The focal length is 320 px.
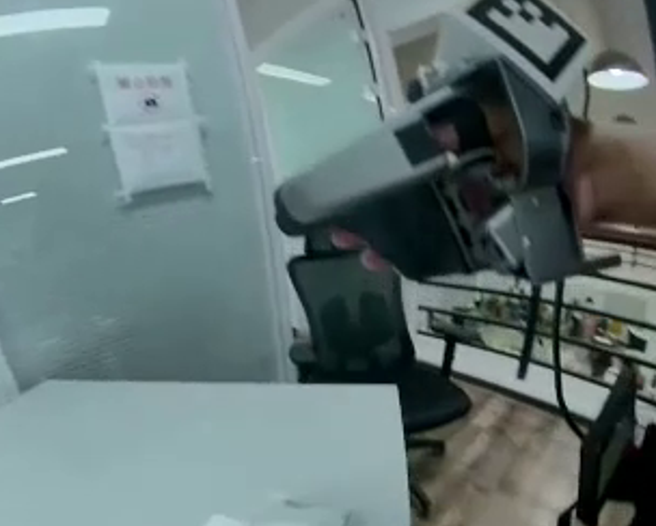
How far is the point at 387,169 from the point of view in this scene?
17.0 centimetres

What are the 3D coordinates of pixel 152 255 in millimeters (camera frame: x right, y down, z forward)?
(-589, -54, 1036)

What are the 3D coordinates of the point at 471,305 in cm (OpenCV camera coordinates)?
(83.7, 20.7, 197.3)

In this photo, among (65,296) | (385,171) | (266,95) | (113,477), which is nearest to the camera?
(385,171)

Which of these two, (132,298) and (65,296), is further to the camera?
(132,298)

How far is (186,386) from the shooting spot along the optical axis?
63.3 cm

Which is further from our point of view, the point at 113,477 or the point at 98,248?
the point at 98,248

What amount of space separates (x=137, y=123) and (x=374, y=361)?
128.5 centimetres

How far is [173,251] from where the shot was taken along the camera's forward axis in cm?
109.6

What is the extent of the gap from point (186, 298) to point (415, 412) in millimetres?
890

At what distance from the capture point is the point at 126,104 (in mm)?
973

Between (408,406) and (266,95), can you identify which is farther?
(266,95)

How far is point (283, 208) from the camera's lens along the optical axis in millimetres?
187

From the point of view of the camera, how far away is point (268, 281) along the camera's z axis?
4.675ft

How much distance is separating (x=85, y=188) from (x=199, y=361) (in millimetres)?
761

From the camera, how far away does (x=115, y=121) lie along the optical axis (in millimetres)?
946

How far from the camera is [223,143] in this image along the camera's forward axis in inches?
49.39

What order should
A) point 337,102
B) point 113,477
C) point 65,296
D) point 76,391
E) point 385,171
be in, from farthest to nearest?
point 337,102
point 65,296
point 76,391
point 113,477
point 385,171

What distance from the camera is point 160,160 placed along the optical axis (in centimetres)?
106.2

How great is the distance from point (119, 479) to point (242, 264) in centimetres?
103.7

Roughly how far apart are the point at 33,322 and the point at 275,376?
42.28 inches

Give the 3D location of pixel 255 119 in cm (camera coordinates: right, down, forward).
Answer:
(-26.0, -59.5, 135.5)

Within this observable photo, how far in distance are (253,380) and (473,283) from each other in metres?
1.360
